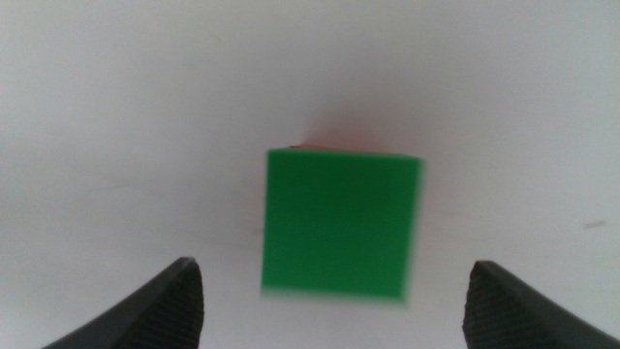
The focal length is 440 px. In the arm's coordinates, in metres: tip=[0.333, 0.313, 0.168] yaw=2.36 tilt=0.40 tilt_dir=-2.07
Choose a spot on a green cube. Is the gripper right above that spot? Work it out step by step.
Green cube: pixel (341, 223)
Spot straight below the gripper: (341, 263)
Gap right in the picture ~ 0.000 m
Gap up in the picture ~ 0.016 m
Picture right, in the arm's axes = (cos(yaw), sin(yaw)) = (cos(2.36), sin(2.36)) = (-0.710, 0.704)
Picture up, in the arm's axes = (-sin(yaw), cos(yaw)) = (-0.704, -0.710)
Move = gap right * picture right + gap up * picture up = 0.000 * (-0.710, 0.704) + 0.016 * (-0.704, -0.710) = (-0.011, -0.011) m
Goal = tip + move = (0.333, 0.313) + (-0.011, -0.011) = (0.322, 0.302) m
Length of the move = sqrt((-0.011)**2 + (-0.011)**2) = 0.016 m
Lined up (within 0.02 m)? 0.016 < 0.02, so yes
